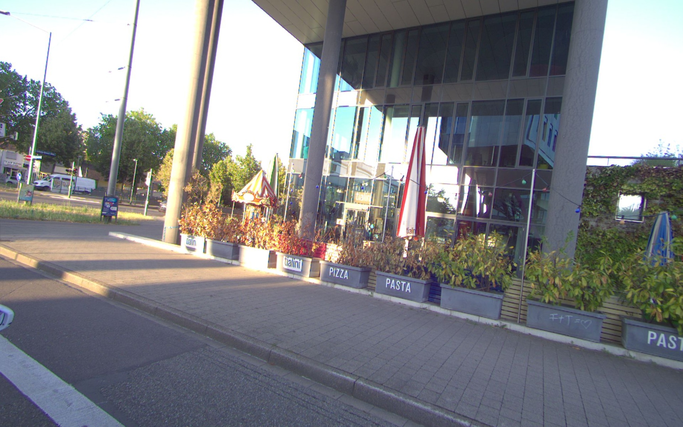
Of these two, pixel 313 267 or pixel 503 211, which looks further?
pixel 503 211

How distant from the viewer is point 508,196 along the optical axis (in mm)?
13867

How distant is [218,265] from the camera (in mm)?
8538

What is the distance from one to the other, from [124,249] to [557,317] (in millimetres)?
9751

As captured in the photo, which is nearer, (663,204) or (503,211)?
(503,211)

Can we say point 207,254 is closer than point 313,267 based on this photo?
No

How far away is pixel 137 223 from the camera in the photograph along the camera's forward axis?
18472 mm

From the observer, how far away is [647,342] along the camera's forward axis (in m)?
4.87

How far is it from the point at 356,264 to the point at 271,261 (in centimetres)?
228

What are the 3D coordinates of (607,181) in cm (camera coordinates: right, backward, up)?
(1222, -1623, 184)

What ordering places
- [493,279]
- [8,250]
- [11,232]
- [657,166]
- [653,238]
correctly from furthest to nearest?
[657,166] > [653,238] > [11,232] > [8,250] > [493,279]

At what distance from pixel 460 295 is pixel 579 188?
3.60 metres

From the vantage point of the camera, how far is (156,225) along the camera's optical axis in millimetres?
19569

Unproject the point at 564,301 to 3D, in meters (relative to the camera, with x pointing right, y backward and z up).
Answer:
(3.65, -5.79, -1.25)

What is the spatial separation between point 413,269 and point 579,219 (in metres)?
3.67

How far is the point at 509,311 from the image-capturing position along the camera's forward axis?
6.17 m

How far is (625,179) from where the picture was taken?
52.9 feet

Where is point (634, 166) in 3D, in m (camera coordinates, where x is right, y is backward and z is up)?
(13.17, -15.88, 2.46)

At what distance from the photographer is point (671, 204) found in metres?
15.2

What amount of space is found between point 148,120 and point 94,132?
10.2m

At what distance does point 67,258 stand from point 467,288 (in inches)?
317

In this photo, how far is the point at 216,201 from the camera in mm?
11928

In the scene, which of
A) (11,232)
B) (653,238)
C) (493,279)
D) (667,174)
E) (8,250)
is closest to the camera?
(493,279)
